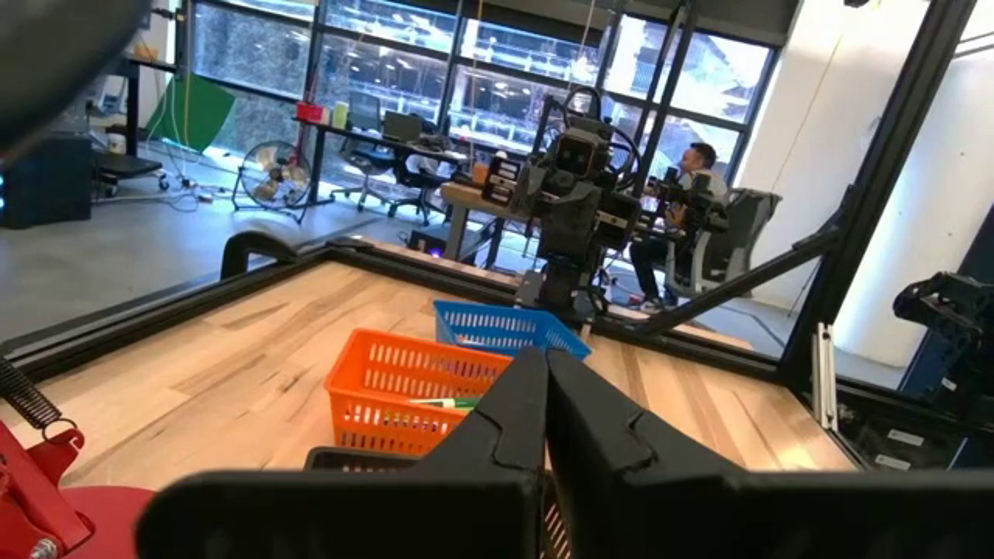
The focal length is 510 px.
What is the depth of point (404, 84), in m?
3.97
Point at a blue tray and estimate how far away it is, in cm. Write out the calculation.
Position in the image: (491, 328)
Endpoints: (436, 323), (578, 339)
Size in the image = sqrt((578 - 436)**2 + (339 - 323)**2) = 143 px
True size ~ 16.0 cm
Depth = focal length * true size / size in the image = 510 * 16.0 / 143 = 57.1 cm
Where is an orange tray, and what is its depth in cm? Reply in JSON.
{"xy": [392, 370], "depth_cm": 45.9}
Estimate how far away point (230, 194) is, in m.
4.14
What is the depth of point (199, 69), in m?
4.23
